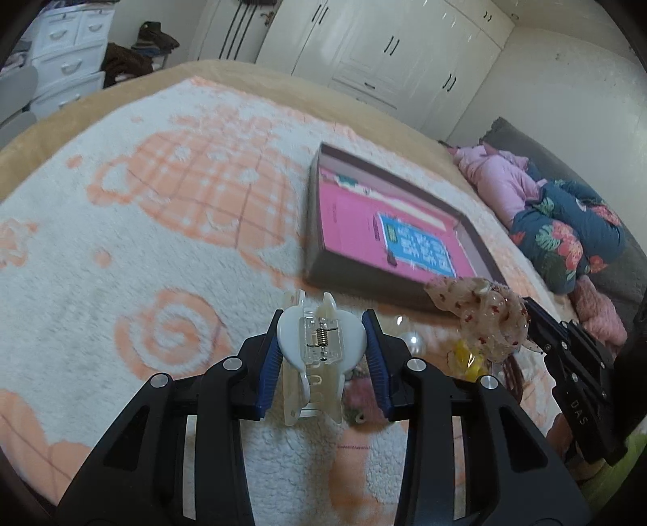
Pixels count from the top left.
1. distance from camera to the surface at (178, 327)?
123mm.
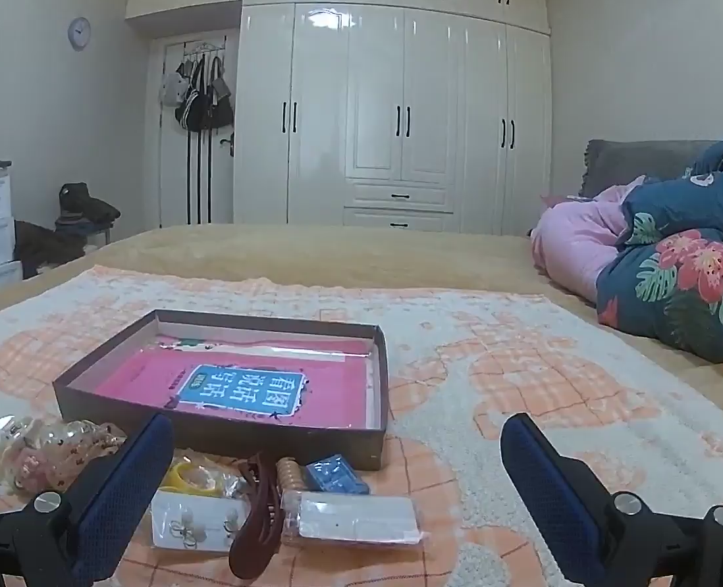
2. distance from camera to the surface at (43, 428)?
241mm.
